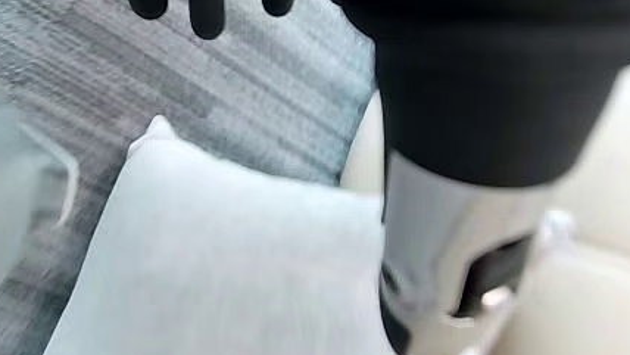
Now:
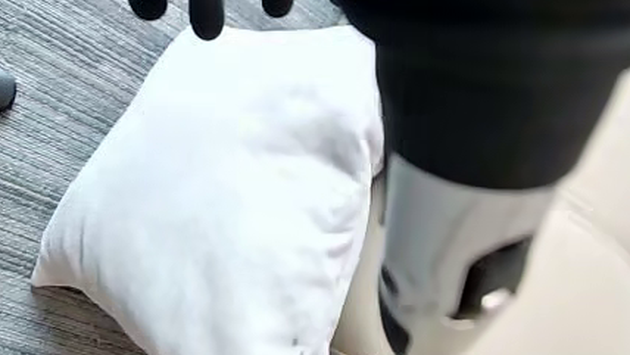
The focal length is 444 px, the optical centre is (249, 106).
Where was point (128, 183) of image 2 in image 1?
[160, 277]
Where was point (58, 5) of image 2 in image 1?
[72, 52]
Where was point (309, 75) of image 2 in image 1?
hidden
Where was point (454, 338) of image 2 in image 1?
on the gripper
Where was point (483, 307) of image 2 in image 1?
on the gripper
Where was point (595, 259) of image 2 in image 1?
out of view
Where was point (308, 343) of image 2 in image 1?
out of view
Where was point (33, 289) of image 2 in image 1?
out of view
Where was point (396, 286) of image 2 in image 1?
on the gripper
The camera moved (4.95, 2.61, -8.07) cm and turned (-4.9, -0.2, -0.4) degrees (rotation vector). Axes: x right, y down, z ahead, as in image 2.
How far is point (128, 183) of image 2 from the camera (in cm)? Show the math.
Same point in image 1: (160, 277)
Lens distortion: small
Corrected for the turn = (160, 277) rotated by (4.9, 0.2, 0.4) degrees = (163, 234)
Shift in y = 234 − 183 = 51 px
Pixels from centre = 234 − 106 = 128 px
Depth = (focal length × move down − pixels from centre × move ahead) / shift = (444 × 2.61 − 128 × (-8.07)) / 51 = (1158.84 − (-1032.96)) / 51 = 2191.8 / 51 = 43.0 cm
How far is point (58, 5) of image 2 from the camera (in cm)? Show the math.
Same point in image 1: (72, 52)
Lens distortion: small
Corrected for the turn = (72, 52) rotated by (4.9, 0.2, 0.4) degrees = (72, 12)
Shift in x = 72 − 58 = 14 px
Pixels from centre = 72 − 249 = -177 px
Depth = (focal length × move right − pixels from centre × move ahead) / shift = (444 × 4.95 − (-177) × (-8.07)) / 14 = (2197.8 − 1428.39) / 14 = 769.41 / 14 = 55.0 cm
